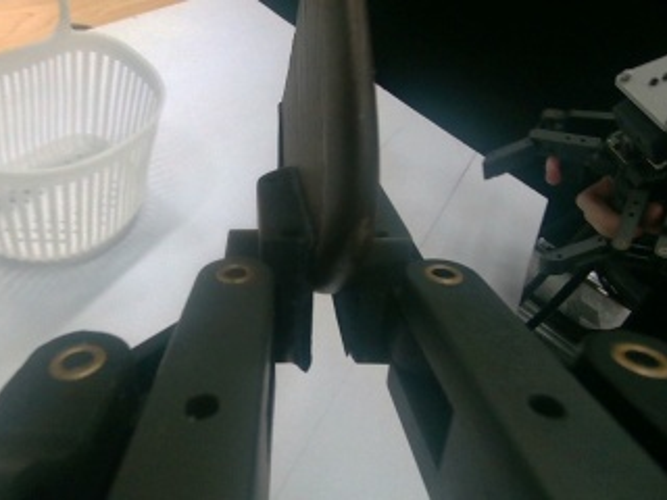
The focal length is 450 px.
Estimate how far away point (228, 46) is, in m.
0.524
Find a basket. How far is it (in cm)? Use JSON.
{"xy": [34, 119], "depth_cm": 30.6}
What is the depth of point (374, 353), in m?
0.090
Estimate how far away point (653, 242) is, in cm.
30.0
